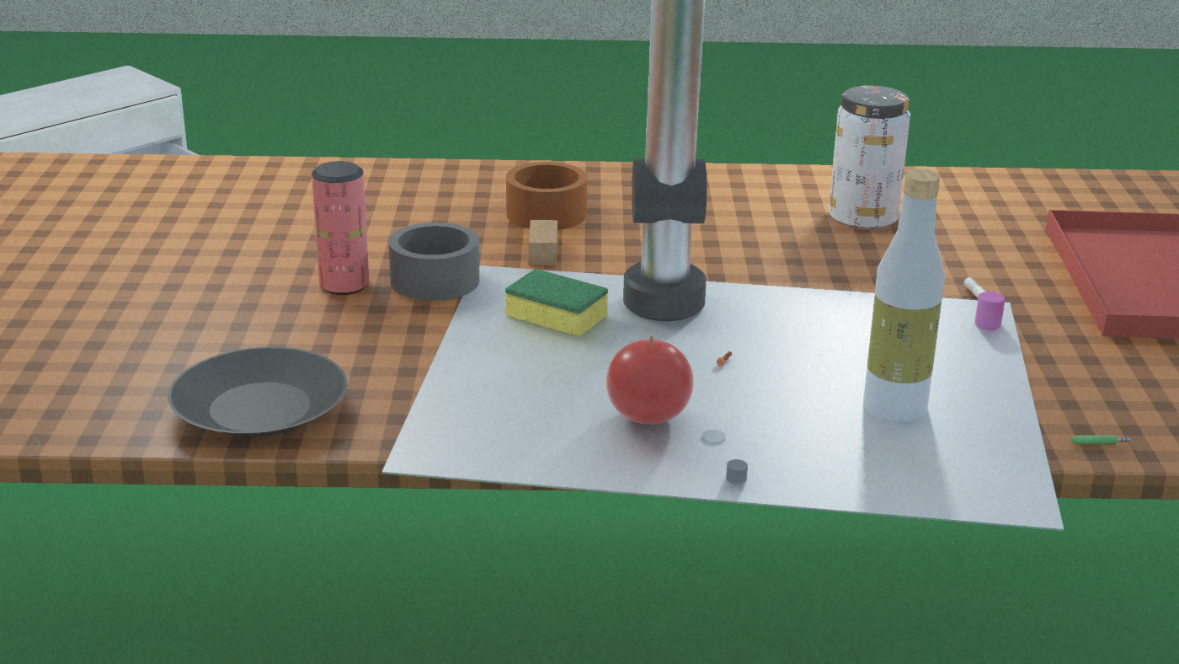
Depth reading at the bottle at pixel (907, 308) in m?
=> About 1.41 m.
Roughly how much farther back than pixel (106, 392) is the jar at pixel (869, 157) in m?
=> About 0.32 m.
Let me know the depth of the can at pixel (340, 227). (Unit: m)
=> About 1.65 m.
